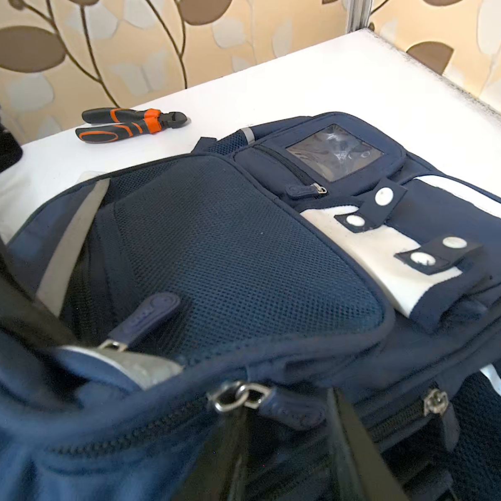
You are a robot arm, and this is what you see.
How far off is the backpack located at (268,268) from the hand's fingertips in cm? Use a full sentence.
Answer: The backpack located at (268,268) is located 7.6 cm from the end effector's fingertips.
